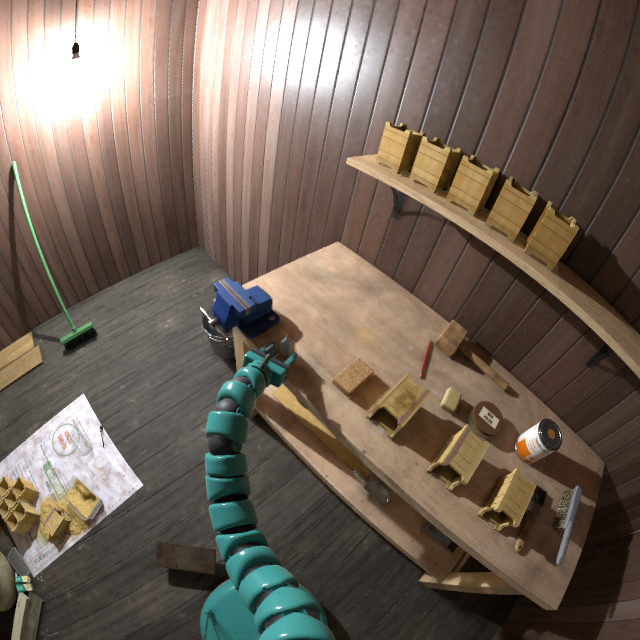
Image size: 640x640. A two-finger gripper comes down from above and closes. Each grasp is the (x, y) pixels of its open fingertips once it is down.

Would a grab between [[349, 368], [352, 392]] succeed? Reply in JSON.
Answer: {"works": false, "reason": "too_narrow"}

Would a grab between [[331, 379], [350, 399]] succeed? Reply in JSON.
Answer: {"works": false, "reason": "off_balance"}

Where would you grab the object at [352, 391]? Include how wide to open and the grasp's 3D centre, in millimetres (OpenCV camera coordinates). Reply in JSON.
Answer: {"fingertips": [[342, 368], [363, 388]], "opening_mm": 87, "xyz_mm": [93, 166, 852]}

